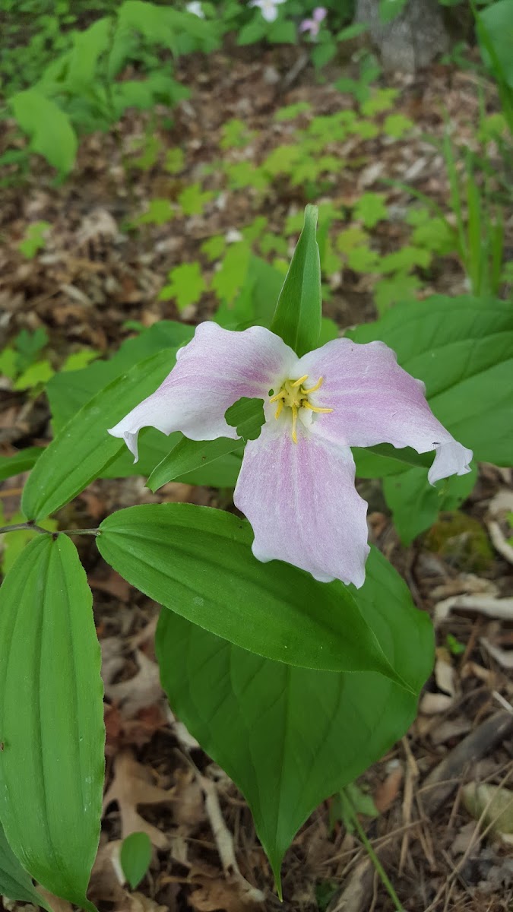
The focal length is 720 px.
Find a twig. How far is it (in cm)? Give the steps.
Position in the image: (226, 840)
Edges: (197, 772), (253, 901)
Size in pixels = √((253 − 197)² + (901 − 772)²) = 141 px
Real size ≈ 4.8 cm
Depth = focal length × real size ÷ size in pixels = 720 × 4.8 ÷ 141 = 24.5 cm
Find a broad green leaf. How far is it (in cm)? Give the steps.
Position in the image: (296, 707)
Edges: (203, 745), (430, 655)
Size in pixels = √((430 − 203)² + (745 − 655)²) = 244 px
Real size ≈ 6.9 cm
Depth = focal length × real size ÷ size in pixels = 720 × 6.9 ÷ 244 = 20.4 cm
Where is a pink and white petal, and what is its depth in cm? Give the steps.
Position in the image: (211, 384)
Edges: (119, 437), (280, 340)
Size in pixels = √((280 − 119)² + (437 − 340)²) = 188 px
Real size ≈ 4.4 cm
Depth = focal length × real size ÷ size in pixels = 720 × 4.4 ÷ 188 = 16.9 cm
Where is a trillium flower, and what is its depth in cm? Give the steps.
Position in the image: (300, 434)
Edges: (169, 374), (464, 473)
Size in pixels = √((464 − 169)² + (473 − 374)²) = 311 px
Real size ≈ 7.4 cm
Depth = focal length × real size ÷ size in pixels = 720 × 7.4 ÷ 311 = 17.1 cm
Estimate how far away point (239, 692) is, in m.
0.204
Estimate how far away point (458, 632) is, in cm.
29.3
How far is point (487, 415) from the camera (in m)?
0.225
